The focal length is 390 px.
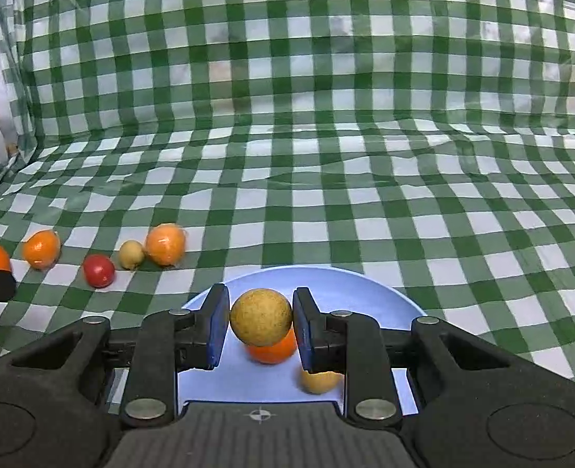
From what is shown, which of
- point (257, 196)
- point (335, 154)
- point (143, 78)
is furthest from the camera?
point (143, 78)

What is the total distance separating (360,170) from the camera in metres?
0.465

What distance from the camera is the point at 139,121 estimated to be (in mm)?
575

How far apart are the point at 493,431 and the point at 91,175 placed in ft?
1.788

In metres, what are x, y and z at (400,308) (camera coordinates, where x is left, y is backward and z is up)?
(-0.084, -0.278, -0.055)

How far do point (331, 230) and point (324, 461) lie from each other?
0.338 metres

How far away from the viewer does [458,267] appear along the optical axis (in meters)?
0.338

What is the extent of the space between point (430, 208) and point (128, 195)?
13.84 inches

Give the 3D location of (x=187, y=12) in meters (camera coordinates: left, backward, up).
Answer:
(0.145, -0.496, 0.324)

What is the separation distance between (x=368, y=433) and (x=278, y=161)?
45.6 cm

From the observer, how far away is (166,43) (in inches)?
20.52

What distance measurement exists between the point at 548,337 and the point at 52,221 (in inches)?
20.63

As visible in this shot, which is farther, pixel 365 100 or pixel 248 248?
pixel 365 100

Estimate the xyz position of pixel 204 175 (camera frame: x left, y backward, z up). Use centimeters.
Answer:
(10.3, -47.7, 7.2)

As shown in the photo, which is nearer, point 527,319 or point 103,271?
point 527,319

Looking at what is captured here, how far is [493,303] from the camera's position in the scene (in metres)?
0.302

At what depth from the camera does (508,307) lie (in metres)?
0.295

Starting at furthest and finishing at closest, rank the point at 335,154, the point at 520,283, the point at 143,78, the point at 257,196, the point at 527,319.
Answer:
1. the point at 143,78
2. the point at 335,154
3. the point at 257,196
4. the point at 520,283
5. the point at 527,319

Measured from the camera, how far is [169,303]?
0.322 m

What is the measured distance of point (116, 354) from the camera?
0.083 m

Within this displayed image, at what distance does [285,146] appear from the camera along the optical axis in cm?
51.7

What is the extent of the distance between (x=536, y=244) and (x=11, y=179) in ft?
2.322

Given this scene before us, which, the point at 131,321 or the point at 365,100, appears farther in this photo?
the point at 365,100
